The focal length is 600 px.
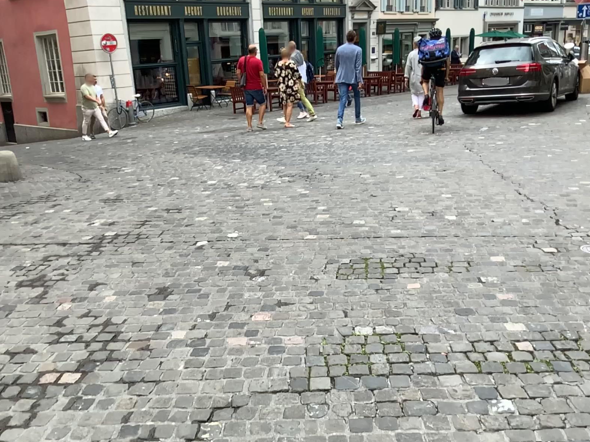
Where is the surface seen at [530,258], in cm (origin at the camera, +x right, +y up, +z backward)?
(156, -25, -404)

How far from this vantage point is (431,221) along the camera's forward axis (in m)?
4.99

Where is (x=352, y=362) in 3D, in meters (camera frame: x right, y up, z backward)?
(0.27, -0.67, -2.84)

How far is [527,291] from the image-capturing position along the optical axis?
350 cm

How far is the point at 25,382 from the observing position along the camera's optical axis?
9.30 ft

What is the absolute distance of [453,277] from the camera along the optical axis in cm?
377

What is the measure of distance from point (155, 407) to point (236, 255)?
194 cm

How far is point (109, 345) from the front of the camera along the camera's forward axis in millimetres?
3153

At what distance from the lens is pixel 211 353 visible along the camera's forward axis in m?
3.00

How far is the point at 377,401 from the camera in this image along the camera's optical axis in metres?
2.52

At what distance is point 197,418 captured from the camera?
8.11 feet

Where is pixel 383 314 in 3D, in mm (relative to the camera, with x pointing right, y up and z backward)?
(488, -518, -3328)

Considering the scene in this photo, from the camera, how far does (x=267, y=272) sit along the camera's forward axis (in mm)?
4054

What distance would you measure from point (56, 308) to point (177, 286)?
2.50 feet

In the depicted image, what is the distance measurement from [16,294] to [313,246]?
2100mm

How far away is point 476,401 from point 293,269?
1.82 m
